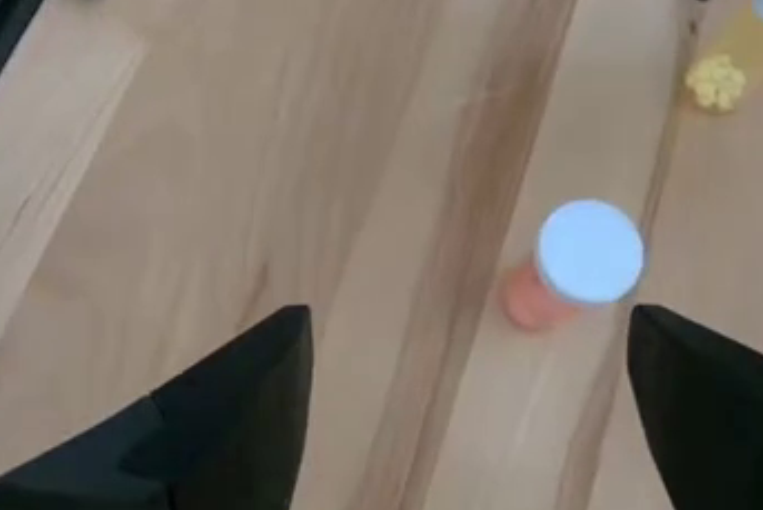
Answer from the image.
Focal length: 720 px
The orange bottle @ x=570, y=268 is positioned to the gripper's right.
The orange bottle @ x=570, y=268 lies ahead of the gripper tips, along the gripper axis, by 0.06 m.
